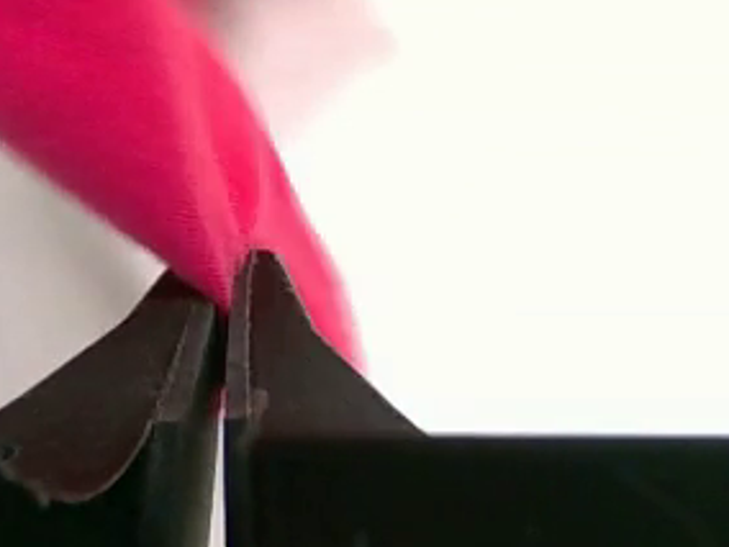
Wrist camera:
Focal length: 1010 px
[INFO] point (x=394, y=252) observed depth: 36.0 centimeters.
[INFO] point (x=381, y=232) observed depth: 36.2 centimeters.
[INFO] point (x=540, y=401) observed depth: 35.1 centimeters.
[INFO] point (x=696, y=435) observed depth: 36.2 centimeters.
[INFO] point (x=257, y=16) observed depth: 37.8 centimeters.
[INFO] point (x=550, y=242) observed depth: 36.2 centimeters.
